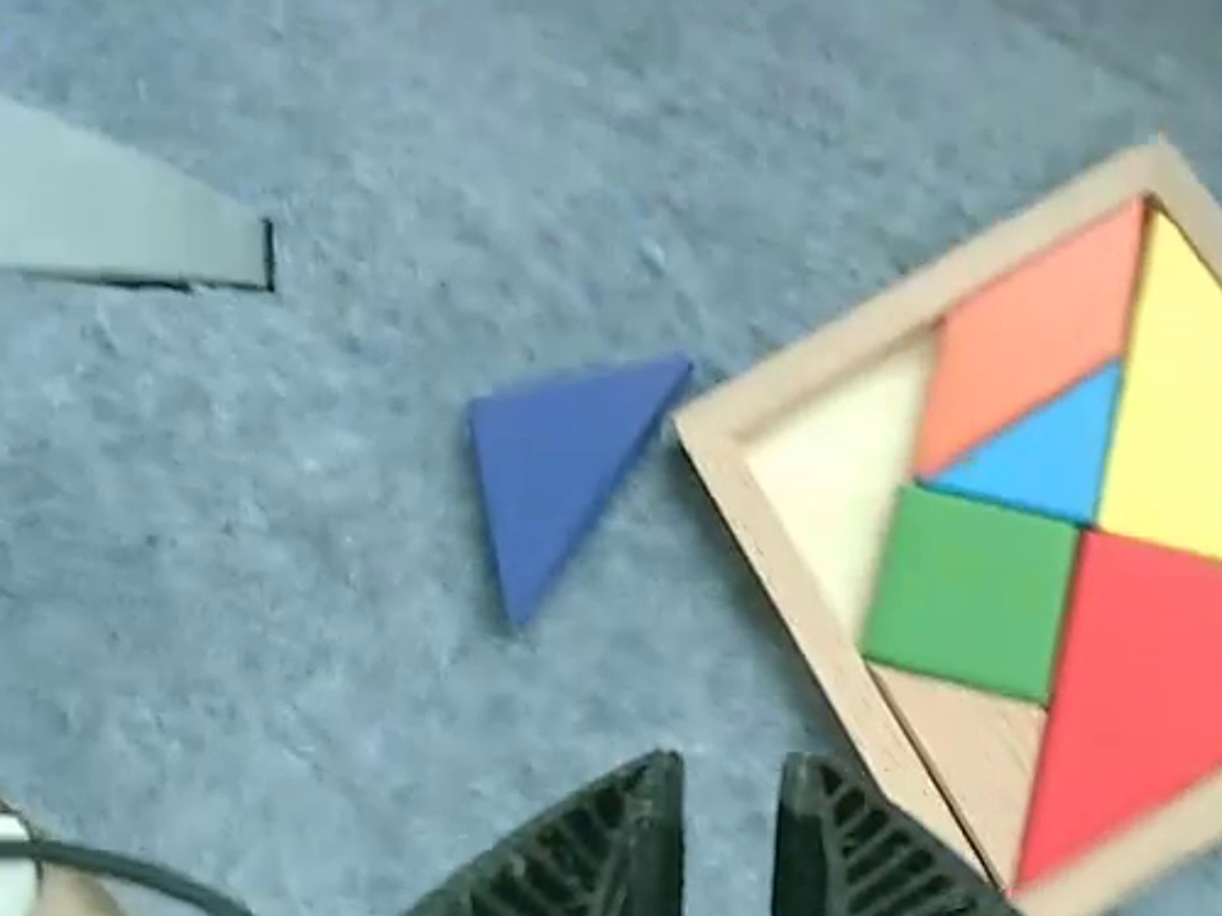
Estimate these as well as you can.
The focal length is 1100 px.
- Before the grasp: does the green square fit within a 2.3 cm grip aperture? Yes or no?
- No
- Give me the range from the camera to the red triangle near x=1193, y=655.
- Around 20.8 cm
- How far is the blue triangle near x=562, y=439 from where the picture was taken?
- Around 22.7 cm
